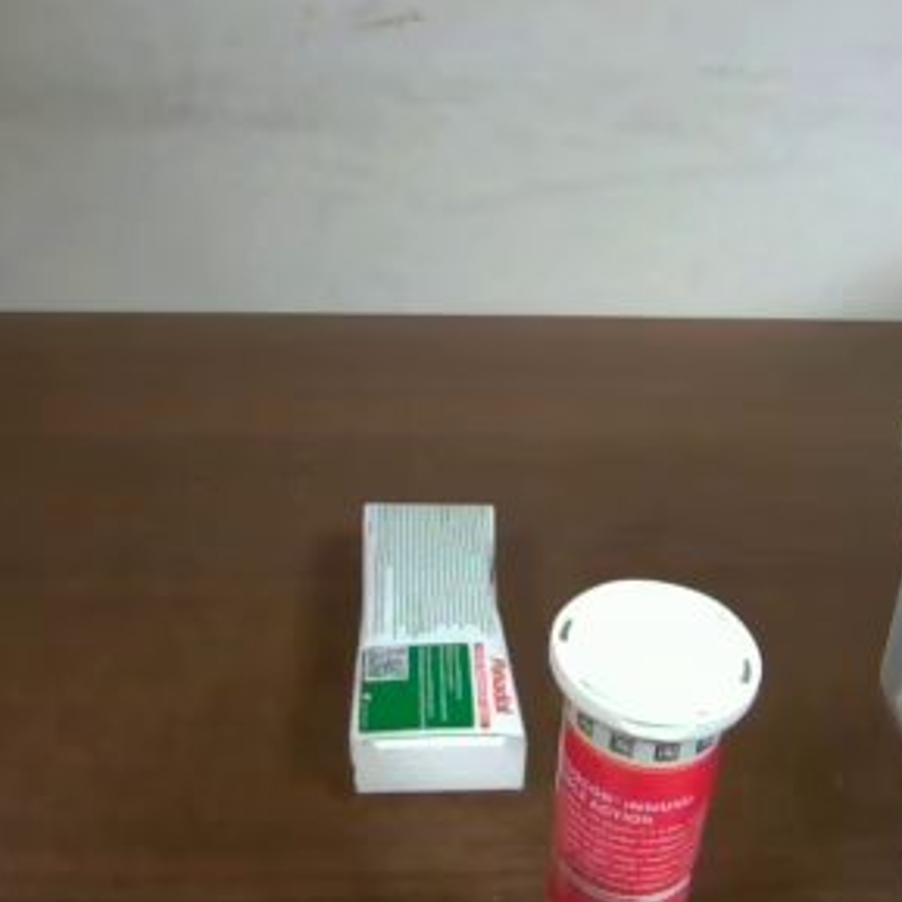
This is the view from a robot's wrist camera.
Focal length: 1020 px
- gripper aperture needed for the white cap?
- approximately 3.3 cm
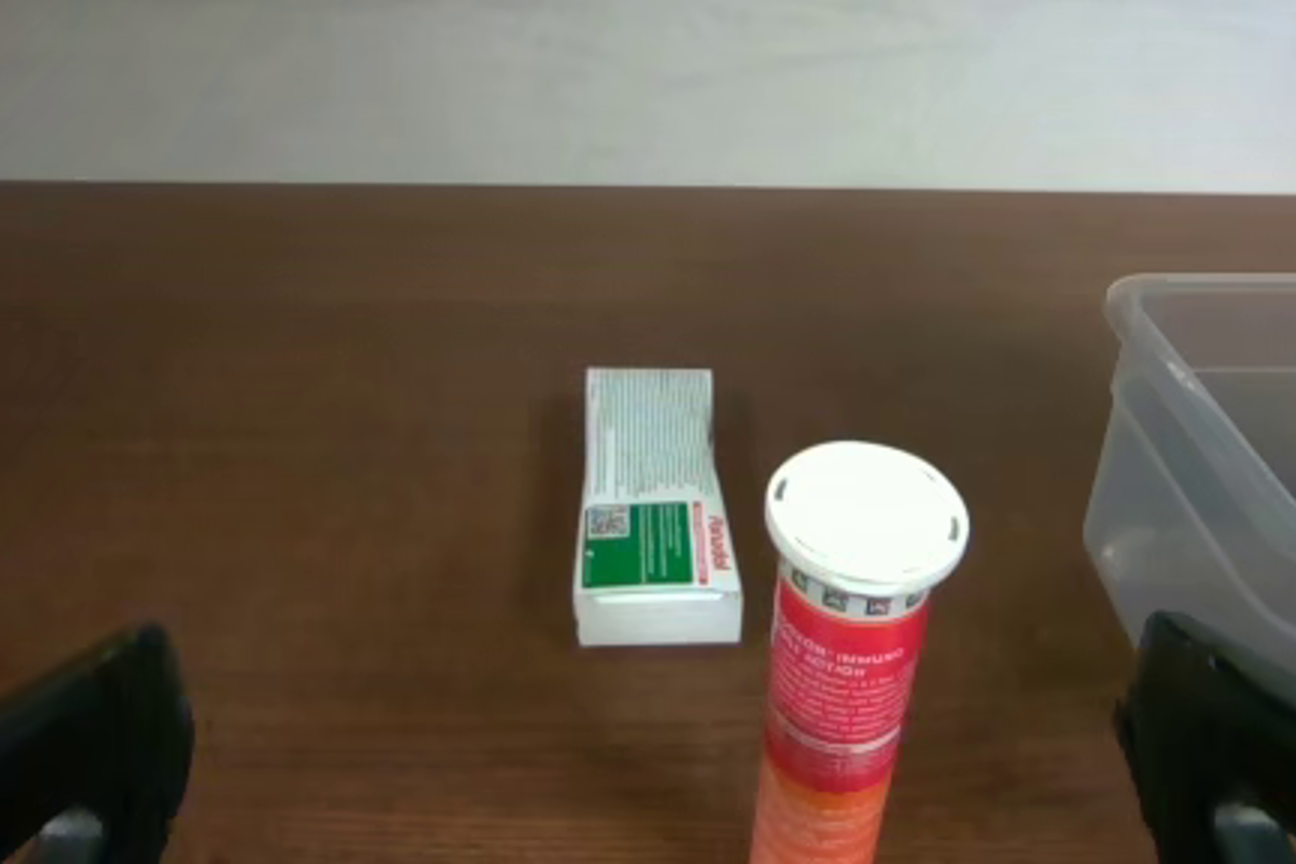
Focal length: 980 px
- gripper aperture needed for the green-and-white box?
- approximately 4.5 cm
